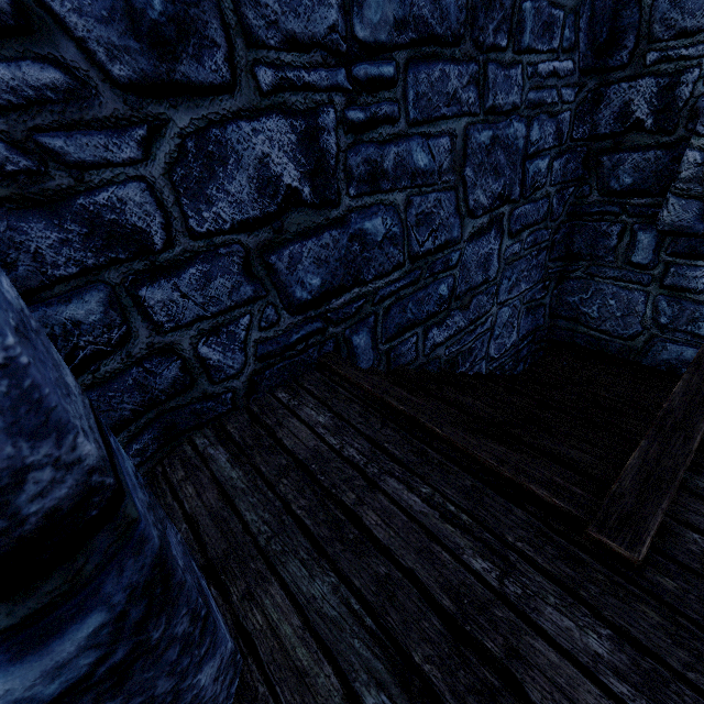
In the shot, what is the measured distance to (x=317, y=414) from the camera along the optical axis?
7.17 feet

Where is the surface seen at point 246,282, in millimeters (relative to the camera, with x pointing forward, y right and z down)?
(2246, -670, -446)

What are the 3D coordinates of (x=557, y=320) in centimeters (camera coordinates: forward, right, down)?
(566, 330, -50)

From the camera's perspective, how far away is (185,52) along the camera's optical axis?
65.5 inches

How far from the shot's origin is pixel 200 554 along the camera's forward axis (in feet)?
4.95

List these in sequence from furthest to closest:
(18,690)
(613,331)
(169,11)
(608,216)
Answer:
(613,331), (608,216), (169,11), (18,690)

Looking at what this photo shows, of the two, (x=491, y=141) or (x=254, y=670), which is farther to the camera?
(x=491, y=141)

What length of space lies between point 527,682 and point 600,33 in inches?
223

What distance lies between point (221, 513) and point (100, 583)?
46.1 inches

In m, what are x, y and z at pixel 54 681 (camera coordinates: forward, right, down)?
(0.56, -0.47, 0.52)

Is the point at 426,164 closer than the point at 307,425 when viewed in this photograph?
No

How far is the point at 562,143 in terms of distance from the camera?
421cm

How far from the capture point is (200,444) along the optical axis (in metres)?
2.07

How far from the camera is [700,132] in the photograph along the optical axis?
141 inches

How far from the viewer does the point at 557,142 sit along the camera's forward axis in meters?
4.12

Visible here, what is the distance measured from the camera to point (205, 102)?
70.1 inches

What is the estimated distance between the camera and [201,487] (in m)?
1.80

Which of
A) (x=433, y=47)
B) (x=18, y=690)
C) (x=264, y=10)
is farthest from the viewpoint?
(x=433, y=47)

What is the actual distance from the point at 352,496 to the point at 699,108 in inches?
207

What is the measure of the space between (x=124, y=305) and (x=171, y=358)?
39cm

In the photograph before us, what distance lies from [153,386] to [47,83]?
1.46 meters

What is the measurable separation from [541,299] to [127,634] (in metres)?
5.96

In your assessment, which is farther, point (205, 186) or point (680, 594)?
point (205, 186)
